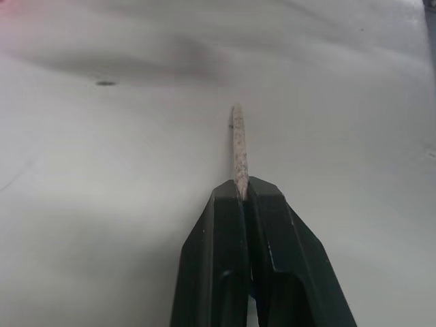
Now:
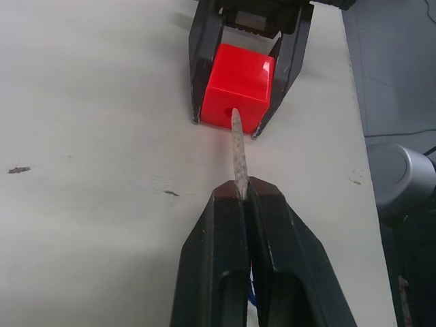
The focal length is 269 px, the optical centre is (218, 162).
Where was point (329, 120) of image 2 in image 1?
[406, 94]
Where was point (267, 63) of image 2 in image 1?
moved
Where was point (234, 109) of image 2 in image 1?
moved
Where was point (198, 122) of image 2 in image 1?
moved
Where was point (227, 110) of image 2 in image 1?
moved
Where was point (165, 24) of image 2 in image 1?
out of view
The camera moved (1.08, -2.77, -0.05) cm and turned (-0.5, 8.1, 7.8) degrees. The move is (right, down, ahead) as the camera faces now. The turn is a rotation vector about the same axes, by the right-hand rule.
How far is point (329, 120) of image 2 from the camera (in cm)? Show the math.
Same point in image 1: (406, 94)
Lens distortion: small
With the camera's turn undone = (406, 94) rotated by (0.5, -8.1, -7.8) degrees = (345, 76)
Disparity in y = 76 - 120 = -44 px
Pixels from centre = 76 - 162 = -86 px
Depth = (focal length · move down - pixels from centre · move ahead) / disparity = (269 · (-2.77) - (-86) · (-0.05)) / (-44) = (-745.13 - 4.3) / (-44) = -749.43 / (-44) = 17.0 cm
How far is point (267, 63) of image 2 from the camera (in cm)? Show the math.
Same point in image 1: it moved, so can't triangulate
Depth by eye ≈ 13.4 cm
